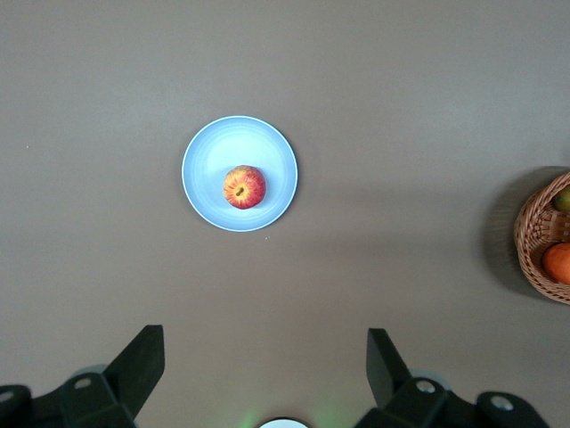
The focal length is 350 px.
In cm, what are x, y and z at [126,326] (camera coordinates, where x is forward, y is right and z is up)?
(67.6, -31.9, -21.5)

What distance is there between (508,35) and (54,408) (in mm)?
742

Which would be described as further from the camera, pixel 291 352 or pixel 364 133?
pixel 291 352

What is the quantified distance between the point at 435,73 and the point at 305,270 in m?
0.416

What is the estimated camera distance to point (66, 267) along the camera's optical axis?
653mm

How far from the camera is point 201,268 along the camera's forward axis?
25.74 inches

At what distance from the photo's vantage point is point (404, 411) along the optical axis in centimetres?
9.1

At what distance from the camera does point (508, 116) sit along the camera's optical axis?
0.601m

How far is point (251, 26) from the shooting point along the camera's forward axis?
572 mm

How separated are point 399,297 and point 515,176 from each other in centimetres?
30.4

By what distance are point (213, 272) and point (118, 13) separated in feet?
1.548

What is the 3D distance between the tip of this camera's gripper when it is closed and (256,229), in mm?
479

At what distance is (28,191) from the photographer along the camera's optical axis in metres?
0.624

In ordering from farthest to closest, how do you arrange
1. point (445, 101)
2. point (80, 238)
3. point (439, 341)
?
point (439, 341) → point (80, 238) → point (445, 101)

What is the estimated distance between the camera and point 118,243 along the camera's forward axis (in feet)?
2.113

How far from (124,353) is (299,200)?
51.7 centimetres

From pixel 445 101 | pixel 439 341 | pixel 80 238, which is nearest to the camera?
pixel 445 101

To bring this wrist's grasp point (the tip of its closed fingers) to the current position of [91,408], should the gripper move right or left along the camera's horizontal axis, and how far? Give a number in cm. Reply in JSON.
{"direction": "left", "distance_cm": 4.1}

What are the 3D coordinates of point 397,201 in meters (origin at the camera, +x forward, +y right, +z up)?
(0.629, 0.200, 0.029)

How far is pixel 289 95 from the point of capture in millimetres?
594

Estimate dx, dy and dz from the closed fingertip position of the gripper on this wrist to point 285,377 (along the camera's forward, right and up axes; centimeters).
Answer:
(53.4, 0.5, -26.2)

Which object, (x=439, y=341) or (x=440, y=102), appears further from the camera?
(x=439, y=341)

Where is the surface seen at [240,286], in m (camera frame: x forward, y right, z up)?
(0.661, -0.090, -0.131)

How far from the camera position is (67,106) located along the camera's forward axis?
59.6 cm

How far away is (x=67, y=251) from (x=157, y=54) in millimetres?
398

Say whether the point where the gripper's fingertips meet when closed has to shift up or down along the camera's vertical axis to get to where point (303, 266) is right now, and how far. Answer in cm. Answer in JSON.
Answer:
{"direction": "down", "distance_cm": 2.9}

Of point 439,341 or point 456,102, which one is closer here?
point 456,102
